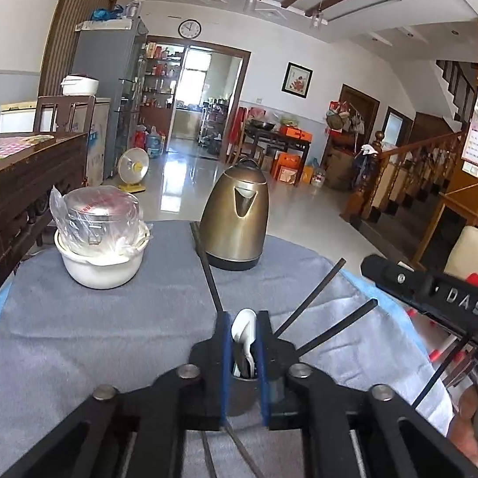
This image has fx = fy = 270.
If someone accidentally deleted half the image and the part of the wrapped metal pot at 99,238 vanished, which half went, right or left? -> left
Suppose the arm on whichever side of the frame is closer handles the wrapped metal pot at 99,238. Is that the right-side arm? -> no
